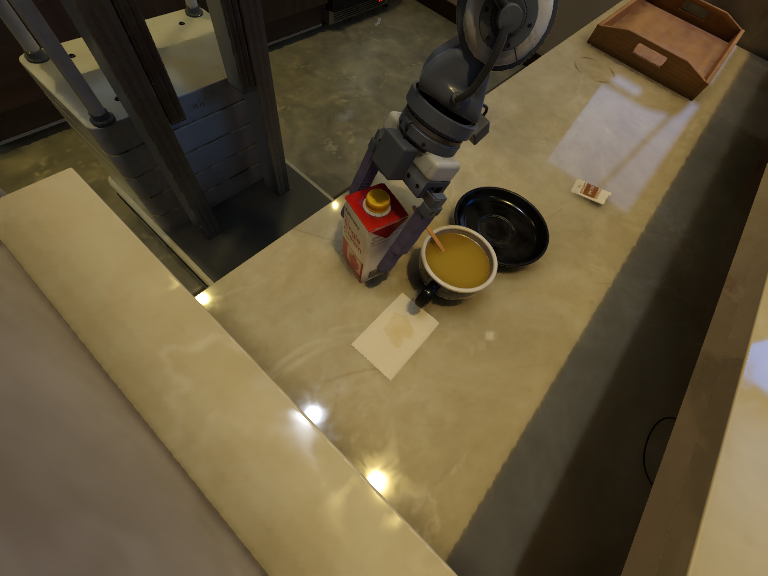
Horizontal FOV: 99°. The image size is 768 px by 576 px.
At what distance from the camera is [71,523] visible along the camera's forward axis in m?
0.078

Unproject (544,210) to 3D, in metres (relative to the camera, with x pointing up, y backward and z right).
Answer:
(0.137, -0.575, 0.283)

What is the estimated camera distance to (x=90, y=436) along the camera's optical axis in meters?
0.113

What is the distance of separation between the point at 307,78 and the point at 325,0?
0.583m

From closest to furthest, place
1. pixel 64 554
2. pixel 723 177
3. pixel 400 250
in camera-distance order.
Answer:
pixel 64 554 < pixel 400 250 < pixel 723 177

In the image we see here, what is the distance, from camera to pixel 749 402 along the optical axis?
215 millimetres

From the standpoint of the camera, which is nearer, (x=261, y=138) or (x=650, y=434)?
(x=650, y=434)

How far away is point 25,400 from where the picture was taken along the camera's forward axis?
3.90 inches

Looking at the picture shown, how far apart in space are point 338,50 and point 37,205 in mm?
2438

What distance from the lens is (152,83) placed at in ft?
2.258

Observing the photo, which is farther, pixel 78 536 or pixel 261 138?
pixel 261 138

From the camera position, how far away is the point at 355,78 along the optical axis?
2.017 meters

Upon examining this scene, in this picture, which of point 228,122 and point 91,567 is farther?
point 228,122

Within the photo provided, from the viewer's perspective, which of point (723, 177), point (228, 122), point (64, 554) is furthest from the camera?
point (228, 122)

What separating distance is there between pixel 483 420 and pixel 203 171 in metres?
1.099

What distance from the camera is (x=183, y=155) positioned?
0.841 meters

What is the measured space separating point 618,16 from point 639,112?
1.324 feet

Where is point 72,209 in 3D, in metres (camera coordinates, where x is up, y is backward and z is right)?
(0.050, -0.209, -0.199)

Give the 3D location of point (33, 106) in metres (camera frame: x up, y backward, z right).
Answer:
(0.794, -1.427, -1.534)

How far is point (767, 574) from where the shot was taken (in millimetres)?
171

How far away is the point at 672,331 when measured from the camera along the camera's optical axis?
0.496m

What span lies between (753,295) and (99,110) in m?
1.143

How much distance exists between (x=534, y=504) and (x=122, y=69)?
98.4cm
